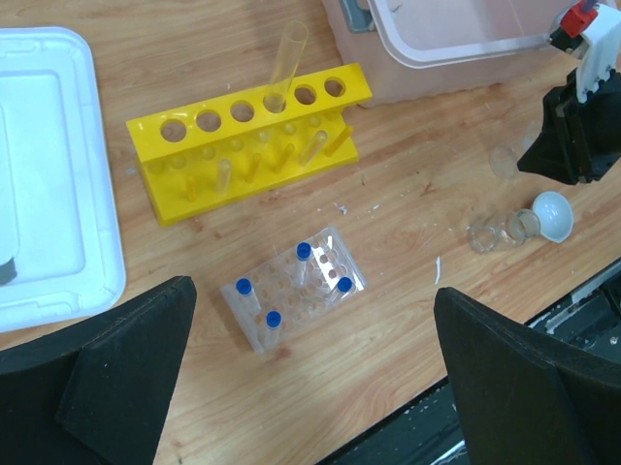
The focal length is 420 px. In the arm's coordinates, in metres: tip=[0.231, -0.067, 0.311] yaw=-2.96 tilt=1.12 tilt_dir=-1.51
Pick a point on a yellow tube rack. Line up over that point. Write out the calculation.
Yellow tube rack: pixel (205, 133)
Spot straight below the gripper: (247, 316)
Error right in the image ≈ -0.051 m
Error up in the image ≈ 0.154 m
Image right, in the arm's axes = (cos(yaw), sin(yaw)) = (cos(-2.96), sin(-2.96)) = (-0.984, -0.181)
Image up, in the arm's axes = (-sin(yaw), cos(yaw)) = (0.181, -0.984)
Move = error right × image right + error up × image up = -0.051 × (-0.984, -0.181) + 0.154 × (0.181, -0.984) = (0.078, -0.142) m
New position = tip + move = (0.231, -0.067) + (0.078, -0.142) = (0.309, -0.209) m
Length of the move = √(0.078² + (-0.142)²) = 0.162 m
Lined up already (within 0.02 m)? 0.162 ≥ 0.02, so no
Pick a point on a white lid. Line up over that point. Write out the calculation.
White lid: pixel (8, 223)
Spot straight below the gripper: (247, 316)
Error right in the image ≈ -0.229 m
Error up in the image ≈ 0.080 m
Image right, in the arm's axes = (cos(yaw), sin(yaw)) = (cos(-2.96), sin(-2.96)) = (-0.984, -0.181)
Image up, in the arm's axes = (-sin(yaw), cos(yaw)) = (0.181, -0.984)
Move = error right × image right + error up × image up = -0.229 × (-0.984, -0.181) + 0.080 × (0.181, -0.984) = (0.240, -0.037) m
New position = tip + move = (0.231, -0.067) + (0.240, -0.037) = (0.471, -0.104) m
Length of the move = √(0.240² + (-0.037)²) = 0.243 m
Lined up already (within 0.02 m)? 0.243 ≥ 0.02, so no
